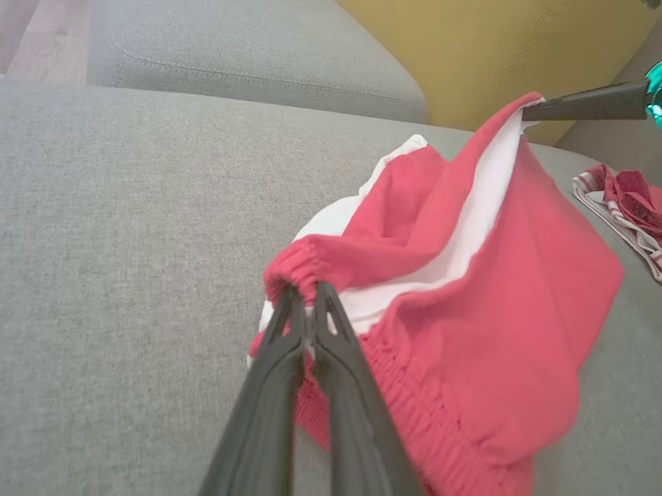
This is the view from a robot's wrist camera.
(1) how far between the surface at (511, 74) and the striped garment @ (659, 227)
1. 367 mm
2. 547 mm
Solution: 1
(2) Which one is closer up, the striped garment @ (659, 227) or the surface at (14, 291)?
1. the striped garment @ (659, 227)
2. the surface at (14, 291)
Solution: 2
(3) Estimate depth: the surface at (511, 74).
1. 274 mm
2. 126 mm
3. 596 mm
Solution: 3
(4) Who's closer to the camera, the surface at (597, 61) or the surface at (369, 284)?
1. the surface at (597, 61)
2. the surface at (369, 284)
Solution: 2
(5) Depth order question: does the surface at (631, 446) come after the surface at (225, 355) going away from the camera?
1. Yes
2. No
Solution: 1
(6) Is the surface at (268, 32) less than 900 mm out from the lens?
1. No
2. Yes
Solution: 2
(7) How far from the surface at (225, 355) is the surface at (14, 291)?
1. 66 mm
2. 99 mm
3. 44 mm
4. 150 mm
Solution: 2
